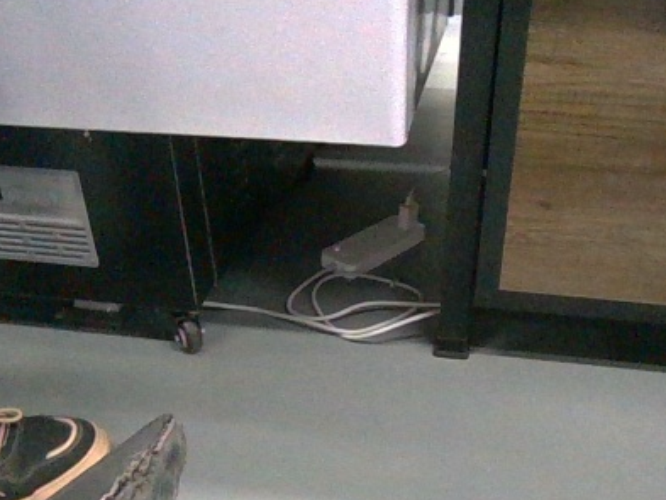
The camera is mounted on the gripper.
- which one closer to camera, point (204, 200) or point (72, 433)? Format: JSON
- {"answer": "point (72, 433)"}
- Estimate the camera's range to point (482, 372). In meters, please. Format: JSON
- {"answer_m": 0.915}
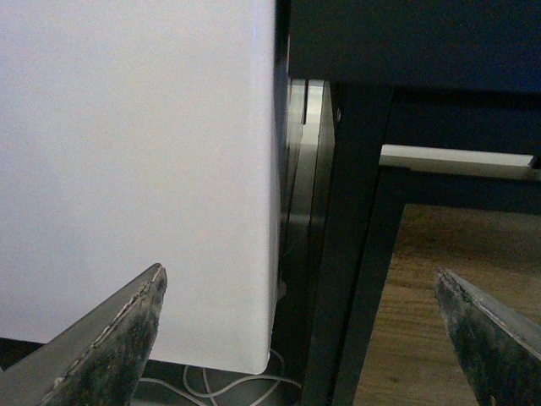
- which one closer to camera, point (418, 255) or point (525, 363)? Format: JSON
- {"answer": "point (525, 363)"}
- Estimate the camera's range to point (434, 208). In meters, please. Format: JSON
- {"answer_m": 0.324}
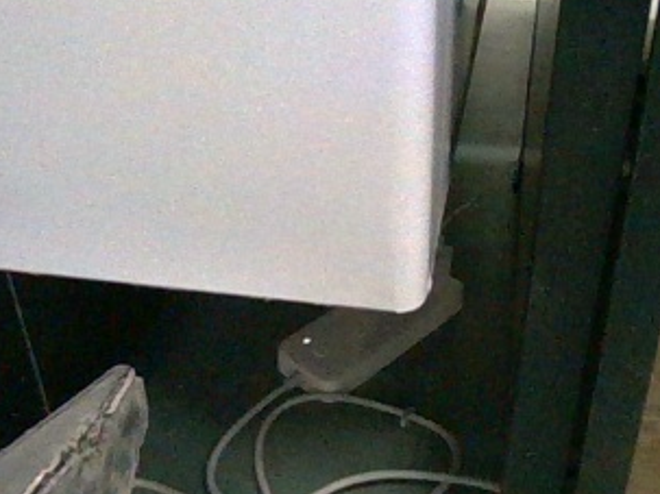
- which one closer to camera, point (554, 314) or point (118, 423)? Format: JSON
- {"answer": "point (118, 423)"}
- Estimate the camera's range to point (75, 451). In meters, please. Format: JSON
- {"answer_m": 0.086}
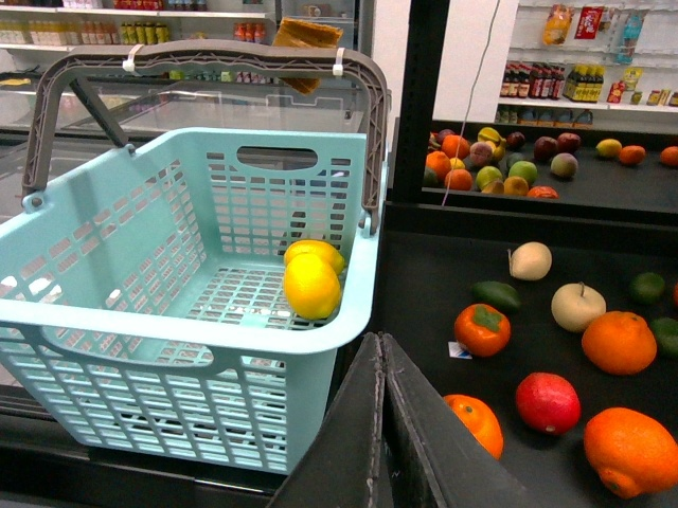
- which one closer to camera, point (219, 329) or point (541, 181)? Format: JSON
- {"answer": "point (219, 329)"}
- Estimate the camera's range to point (637, 387). In meters, please. Format: JSON
- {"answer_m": 0.615}
